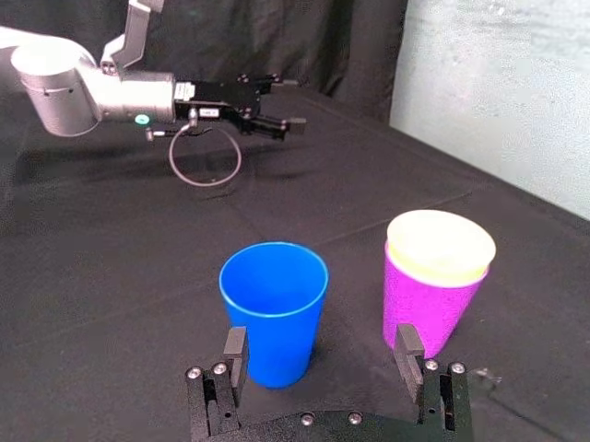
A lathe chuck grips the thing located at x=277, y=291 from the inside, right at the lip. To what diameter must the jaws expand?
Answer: 61 mm
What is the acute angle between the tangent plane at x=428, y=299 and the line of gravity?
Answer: 7°
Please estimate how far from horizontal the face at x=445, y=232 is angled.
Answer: 0°
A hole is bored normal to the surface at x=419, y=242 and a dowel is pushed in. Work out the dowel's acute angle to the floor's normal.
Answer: 2°
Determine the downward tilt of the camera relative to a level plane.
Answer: 34°
